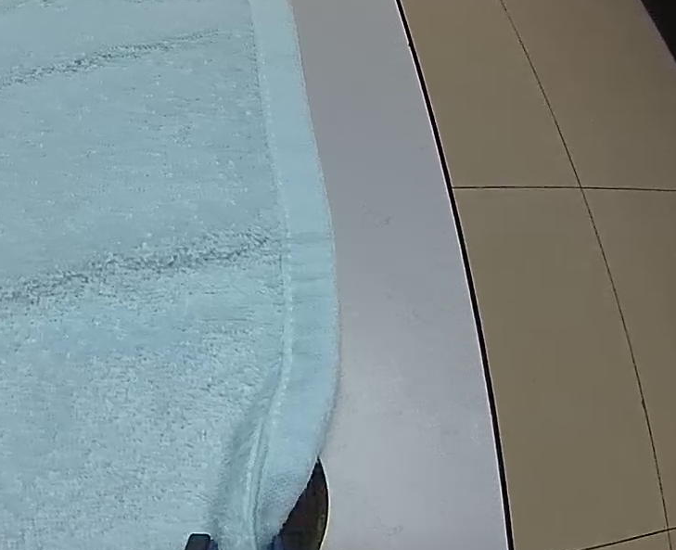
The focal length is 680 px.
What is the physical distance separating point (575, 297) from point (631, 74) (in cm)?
60.2

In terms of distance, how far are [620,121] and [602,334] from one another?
0.481m

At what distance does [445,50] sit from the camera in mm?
1300

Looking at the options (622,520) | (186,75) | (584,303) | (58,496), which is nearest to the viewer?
(58,496)

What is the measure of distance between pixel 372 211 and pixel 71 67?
0.377 ft

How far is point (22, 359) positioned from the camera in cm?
17.5

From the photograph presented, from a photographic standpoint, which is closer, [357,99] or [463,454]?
[463,454]

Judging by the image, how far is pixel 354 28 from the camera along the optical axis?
0.247 m

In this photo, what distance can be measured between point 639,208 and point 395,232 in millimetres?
1156

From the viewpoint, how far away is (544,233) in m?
1.150

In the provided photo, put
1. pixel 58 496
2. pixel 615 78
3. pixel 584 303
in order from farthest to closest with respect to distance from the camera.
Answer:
pixel 615 78 > pixel 584 303 > pixel 58 496

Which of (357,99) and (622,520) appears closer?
(357,99)

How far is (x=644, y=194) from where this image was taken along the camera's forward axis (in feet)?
4.055

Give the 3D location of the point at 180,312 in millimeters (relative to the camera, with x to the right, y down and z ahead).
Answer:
(-43, 10, 188)

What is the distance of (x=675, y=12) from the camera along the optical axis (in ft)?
4.503

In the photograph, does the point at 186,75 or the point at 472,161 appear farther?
the point at 472,161

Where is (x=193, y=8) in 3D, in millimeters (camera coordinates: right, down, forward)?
(-50, -100, 242)

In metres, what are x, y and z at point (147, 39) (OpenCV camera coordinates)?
(-0.064, -0.086, 0.232)

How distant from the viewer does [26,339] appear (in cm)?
17.8

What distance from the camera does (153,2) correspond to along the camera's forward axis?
241 millimetres

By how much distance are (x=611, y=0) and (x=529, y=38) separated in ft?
1.091

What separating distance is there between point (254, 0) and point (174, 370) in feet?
0.482

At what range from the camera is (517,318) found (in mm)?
1071
